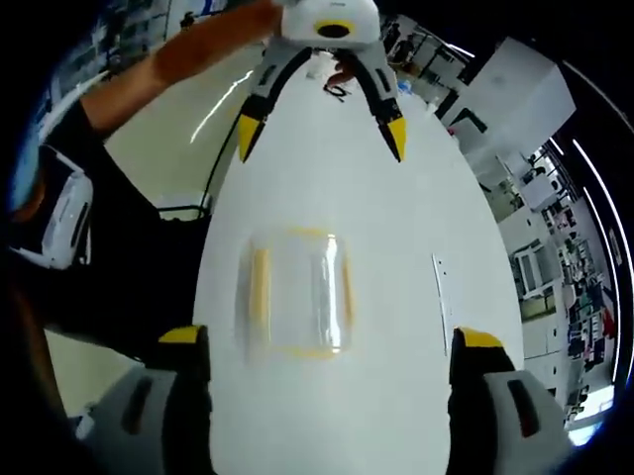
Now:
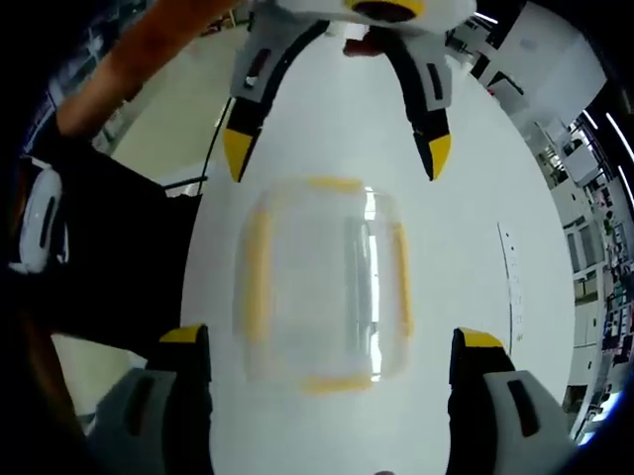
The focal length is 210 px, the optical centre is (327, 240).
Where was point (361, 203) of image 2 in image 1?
[324, 245]
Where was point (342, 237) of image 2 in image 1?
[310, 265]
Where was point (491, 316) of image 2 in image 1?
[425, 323]
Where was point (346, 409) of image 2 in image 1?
[316, 385]
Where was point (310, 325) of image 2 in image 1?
[289, 323]
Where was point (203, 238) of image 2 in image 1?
[211, 261]
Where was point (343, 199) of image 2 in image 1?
[311, 238]
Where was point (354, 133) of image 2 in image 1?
[321, 185]
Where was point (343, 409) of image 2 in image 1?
[314, 385]
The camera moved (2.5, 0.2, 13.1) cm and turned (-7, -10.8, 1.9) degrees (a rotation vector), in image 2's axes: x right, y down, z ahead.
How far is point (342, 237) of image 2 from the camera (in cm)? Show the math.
Match in image 1: (310, 265)
Lens distortion: small
Corrected for the turn = (310, 265) rotated by (7, 10.8, -1.9) degrees = (350, 239)
Shift in x = 350 − 342 = 8 px, too small to triangulate
Depth ≈ 28.4 cm
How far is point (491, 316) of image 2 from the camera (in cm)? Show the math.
Match in image 1: (425, 323)
Lens distortion: too large to triangulate
Depth ≈ 27.2 cm
